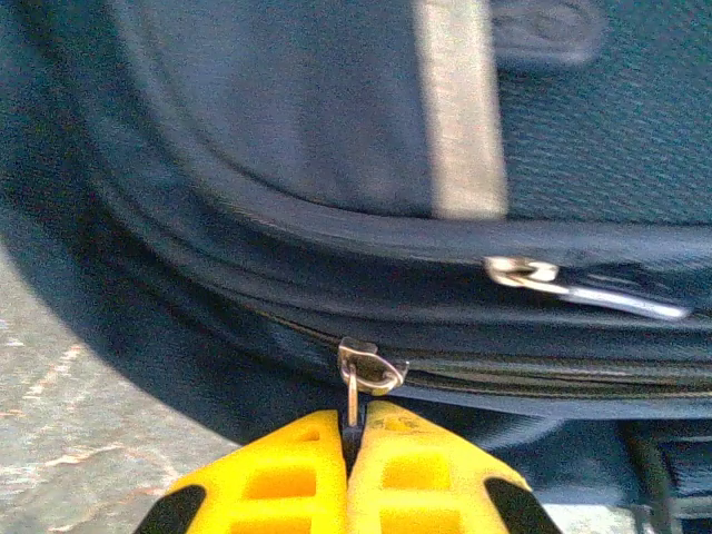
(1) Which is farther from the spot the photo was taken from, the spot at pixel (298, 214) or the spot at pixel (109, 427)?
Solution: the spot at pixel (109, 427)
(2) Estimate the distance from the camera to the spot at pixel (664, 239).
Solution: around 8.7 centimetres
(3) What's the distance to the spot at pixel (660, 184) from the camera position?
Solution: around 8.9 centimetres
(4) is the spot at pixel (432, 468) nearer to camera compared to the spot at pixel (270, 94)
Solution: yes
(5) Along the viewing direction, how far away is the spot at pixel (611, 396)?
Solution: around 10.5 centimetres
